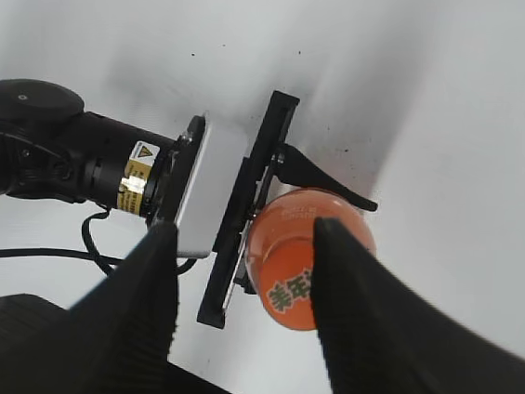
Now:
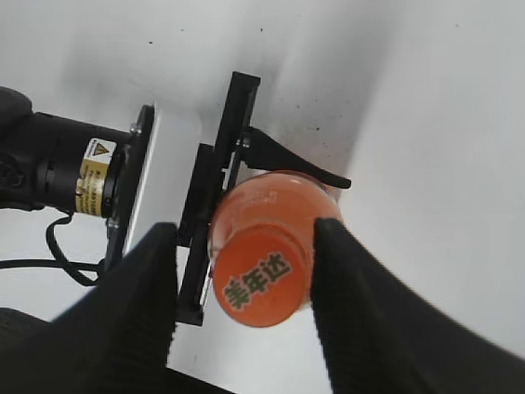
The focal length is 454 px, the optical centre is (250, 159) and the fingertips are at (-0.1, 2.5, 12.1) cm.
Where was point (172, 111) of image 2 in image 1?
[221, 124]
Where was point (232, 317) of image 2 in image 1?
[274, 318]
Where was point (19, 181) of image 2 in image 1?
[68, 175]
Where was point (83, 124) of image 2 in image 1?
[128, 126]
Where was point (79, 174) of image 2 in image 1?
[124, 173]
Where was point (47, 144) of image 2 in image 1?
[97, 142]
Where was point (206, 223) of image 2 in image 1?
[239, 231]
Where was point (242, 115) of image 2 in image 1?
[278, 132]
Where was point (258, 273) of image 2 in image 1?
[302, 281]
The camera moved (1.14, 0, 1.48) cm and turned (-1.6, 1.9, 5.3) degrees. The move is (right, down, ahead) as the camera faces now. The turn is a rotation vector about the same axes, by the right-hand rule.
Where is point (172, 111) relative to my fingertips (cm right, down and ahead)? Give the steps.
Match in image 1: (221, 124)
Lens distortion: small
Corrected for the turn = (221, 124) rotated by (1.6, -1.9, -5.3) degrees = (202, 115)
Shift in x = 202 - 172 = 30 px
Pixels from centre = 202 - 250 = -48 px
Depth = (focal length * move right - pixels from centre * move ahead) / shift = (454 * 1.14 - (-48) * 1.48) / 30 = (517.56 - (-71.04)) / 30 = 588.6 / 30 = 19.6 cm
Right of the camera = (x - centre x) * depth / focal length = (172 - 250) * 19.6 / 454 = -3.4 cm
Down from the camera = (y - centre y) * depth / focal length = (111 - 159) * 19.6 / 454 = -2.1 cm
From the fingertips = (right, down, depth) - fingertips = (-3.4, -2.1, 19.6) - (-0.1, 2.5, 12.1) = (-3.3, -4.6, 7.5) cm
Between the fingers? no
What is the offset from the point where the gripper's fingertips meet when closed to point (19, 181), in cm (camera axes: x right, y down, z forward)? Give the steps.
Match in image 1: (68, 175)
Lens distortion: small
Corrected for the turn = (68, 175) rotated by (1.6, -1.9, -5.3) degrees = (52, 180)
Shift in x = 52 - 19 = 33 px
Pixels from centre = 52 - 250 = -198 px
Depth = (focal length * move right - pixels from centre * move ahead) / shift = (454 * 1.14 - (-198) * 1.48) / 33 = (517.56 - (-293.04)) / 33 = 810.6 / 33 = 24.6 cm
Right of the camera: about -12.3 cm
Down from the camera: about 1.2 cm
From the fingertips = (right, down, depth) - fingertips = (-12.3, 1.2, 24.6) - (-0.1, 2.5, 12.1) = (-12.2, -1.3, 12.5) cm
Between the fingers? no
